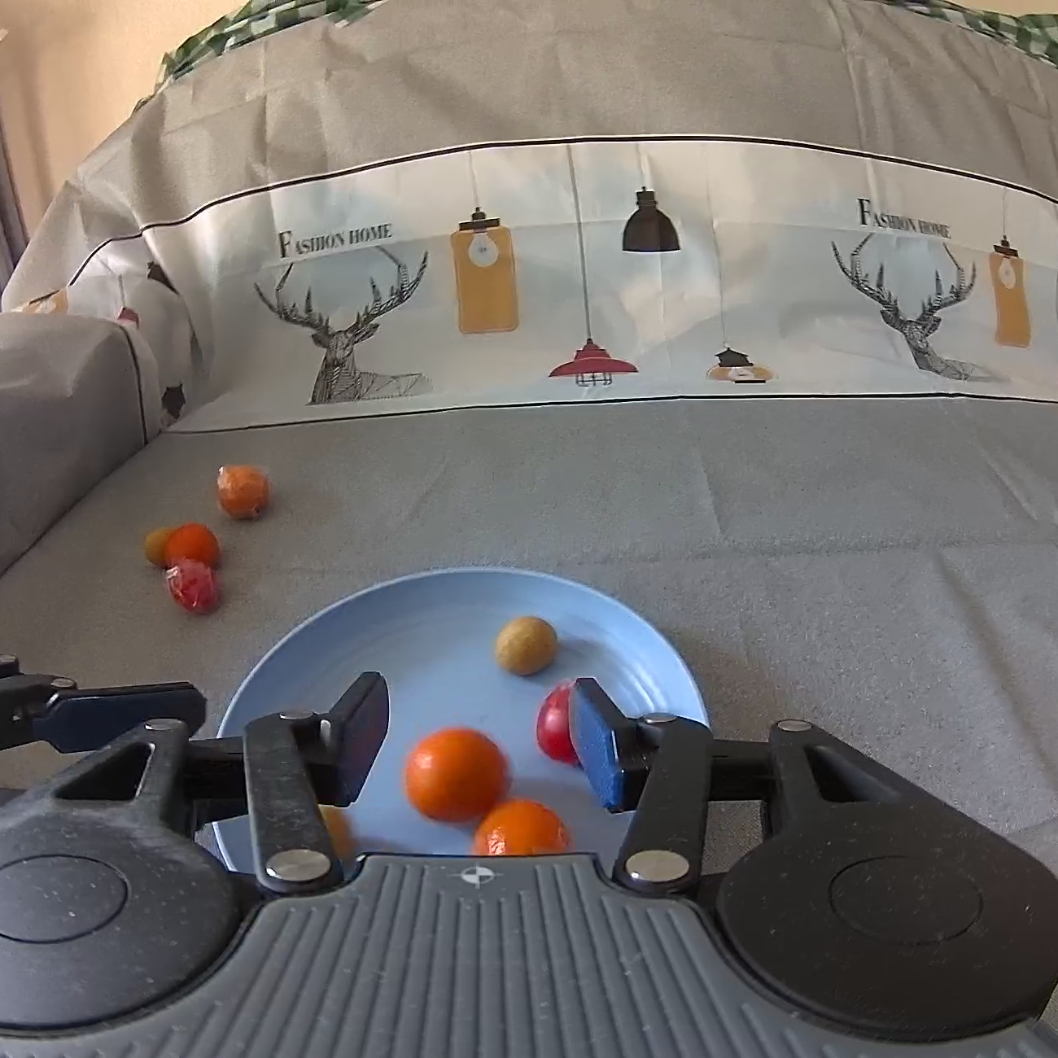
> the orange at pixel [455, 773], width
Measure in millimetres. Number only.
39
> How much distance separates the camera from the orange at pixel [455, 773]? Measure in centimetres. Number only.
21.1
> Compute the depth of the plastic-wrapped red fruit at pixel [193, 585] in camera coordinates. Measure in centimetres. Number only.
33.6
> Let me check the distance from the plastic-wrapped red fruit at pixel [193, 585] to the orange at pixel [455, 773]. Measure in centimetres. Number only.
21.3
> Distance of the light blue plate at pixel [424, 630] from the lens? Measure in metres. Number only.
0.300
